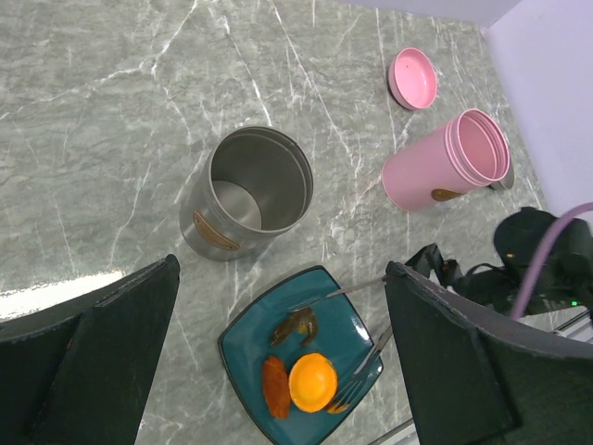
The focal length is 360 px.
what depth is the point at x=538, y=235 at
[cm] 31.0 centimetres.
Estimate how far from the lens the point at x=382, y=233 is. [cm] About 57.6 centimetres.
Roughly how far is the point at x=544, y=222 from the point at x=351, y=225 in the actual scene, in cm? It comes to 27.4 centimetres.
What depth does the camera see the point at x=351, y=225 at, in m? Maybe 0.554 metres.
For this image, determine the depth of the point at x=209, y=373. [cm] 41.5 centimetres from the camera.
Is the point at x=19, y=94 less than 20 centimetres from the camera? No
